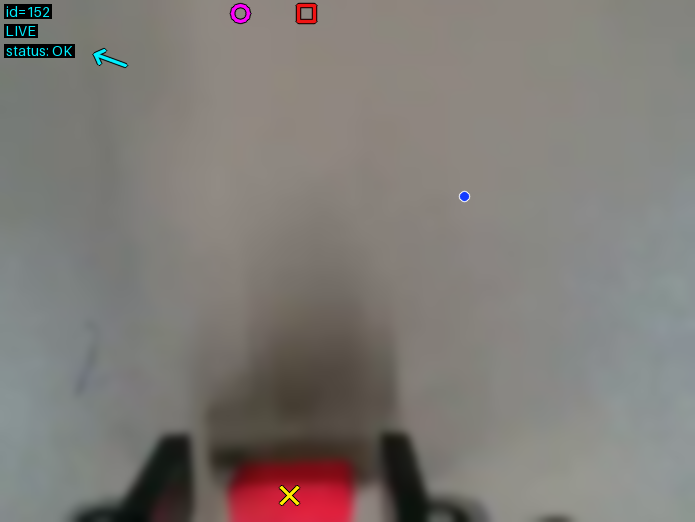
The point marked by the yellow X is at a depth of 153 mm.
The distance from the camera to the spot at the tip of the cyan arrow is 150 mm.
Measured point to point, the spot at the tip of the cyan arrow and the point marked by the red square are 54 mm apart.
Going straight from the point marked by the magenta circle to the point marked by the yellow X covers 120 mm.
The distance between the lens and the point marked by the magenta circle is 147 mm.
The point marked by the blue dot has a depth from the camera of 153 mm.
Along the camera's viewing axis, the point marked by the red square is 147 mm out.
